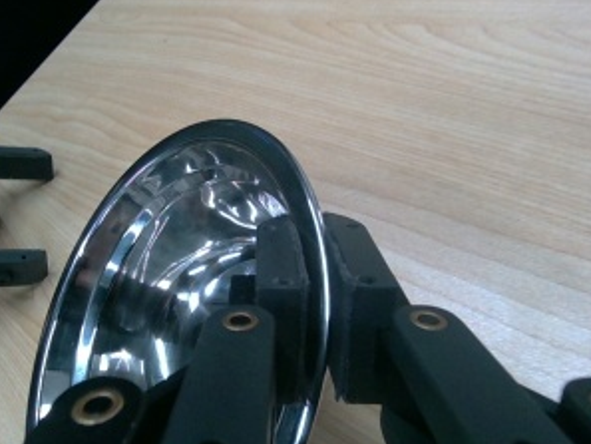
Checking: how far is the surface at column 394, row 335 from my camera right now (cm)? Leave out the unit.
7.2
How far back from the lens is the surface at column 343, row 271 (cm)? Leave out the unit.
8.4
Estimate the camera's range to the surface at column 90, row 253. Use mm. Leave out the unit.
181
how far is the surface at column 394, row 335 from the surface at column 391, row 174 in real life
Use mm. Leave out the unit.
129
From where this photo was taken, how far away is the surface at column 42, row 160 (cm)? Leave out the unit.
30.0
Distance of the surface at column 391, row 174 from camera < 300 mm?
yes
